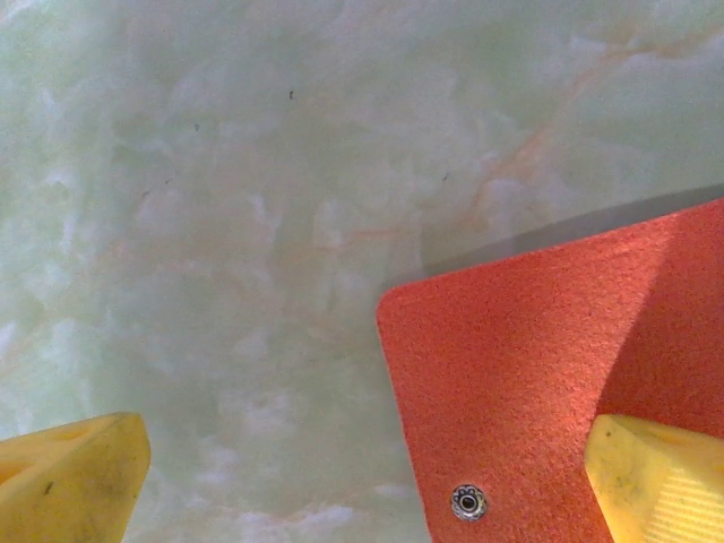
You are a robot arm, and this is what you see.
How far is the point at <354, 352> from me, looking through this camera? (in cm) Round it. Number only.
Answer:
11
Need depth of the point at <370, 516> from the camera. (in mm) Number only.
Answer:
112
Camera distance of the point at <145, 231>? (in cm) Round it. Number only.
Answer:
13
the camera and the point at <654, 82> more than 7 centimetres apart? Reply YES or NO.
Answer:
YES
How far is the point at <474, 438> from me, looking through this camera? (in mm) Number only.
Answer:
100
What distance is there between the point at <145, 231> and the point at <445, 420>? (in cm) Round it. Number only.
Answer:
10
